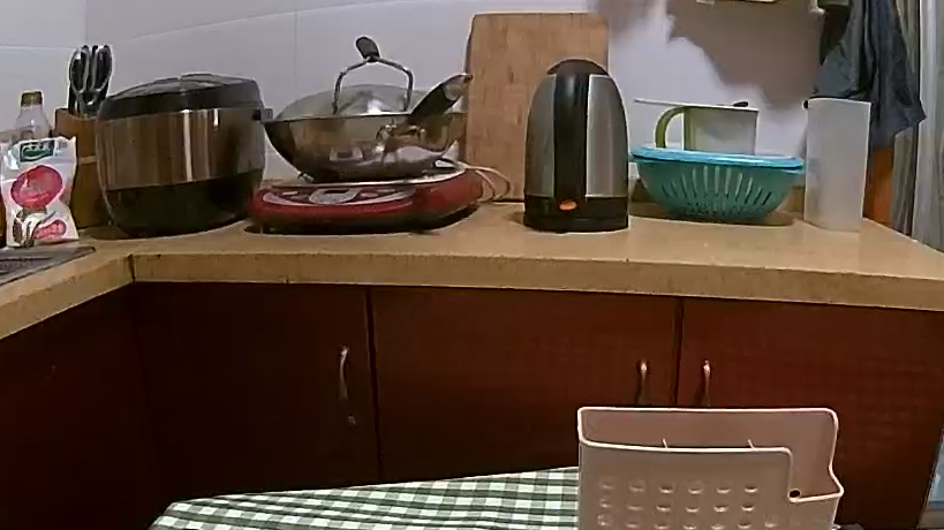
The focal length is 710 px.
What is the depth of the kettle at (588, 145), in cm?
97.7
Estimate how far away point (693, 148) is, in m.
1.09
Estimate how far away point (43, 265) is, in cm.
77.6
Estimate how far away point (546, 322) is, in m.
0.81
